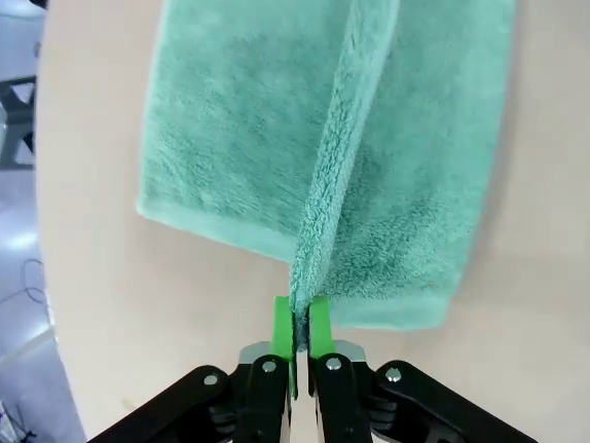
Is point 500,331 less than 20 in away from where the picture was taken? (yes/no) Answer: yes
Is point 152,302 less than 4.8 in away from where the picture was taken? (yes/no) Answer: no
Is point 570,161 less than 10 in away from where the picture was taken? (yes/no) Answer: yes
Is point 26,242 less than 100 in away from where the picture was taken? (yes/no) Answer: yes
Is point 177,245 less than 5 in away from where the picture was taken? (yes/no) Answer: no
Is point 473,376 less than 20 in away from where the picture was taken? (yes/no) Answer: yes
